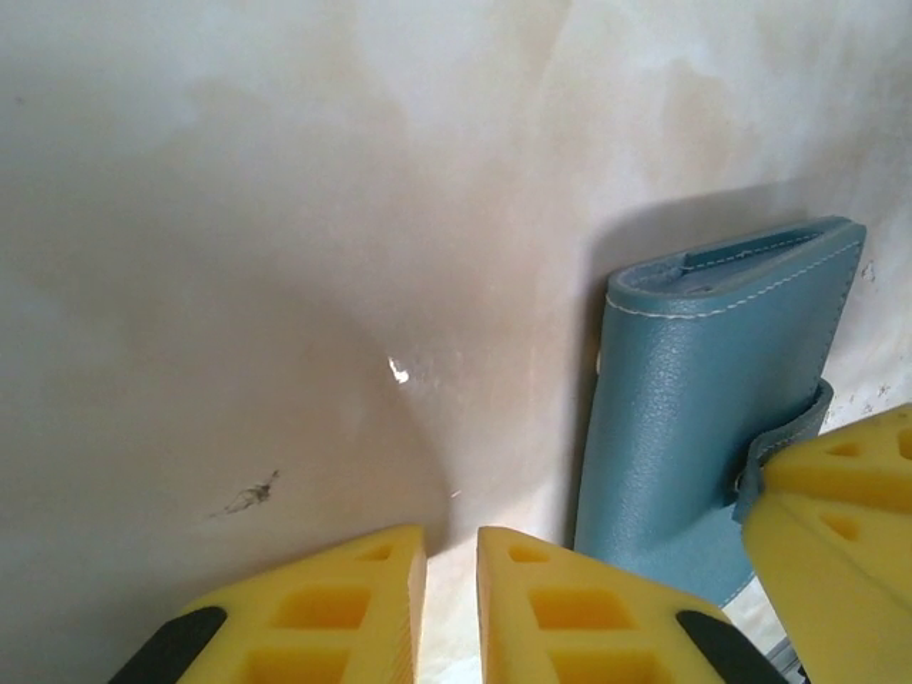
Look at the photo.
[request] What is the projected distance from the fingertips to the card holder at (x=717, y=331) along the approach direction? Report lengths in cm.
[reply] 1.5 centimeters.
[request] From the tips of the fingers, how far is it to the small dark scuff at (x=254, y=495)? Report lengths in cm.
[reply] 3.6 centimeters.
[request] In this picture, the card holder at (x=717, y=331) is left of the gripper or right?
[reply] Right.
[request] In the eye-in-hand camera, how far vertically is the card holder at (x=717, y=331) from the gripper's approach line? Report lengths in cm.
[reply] 3.4 centimeters up.
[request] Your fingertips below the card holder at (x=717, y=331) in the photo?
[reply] Yes.
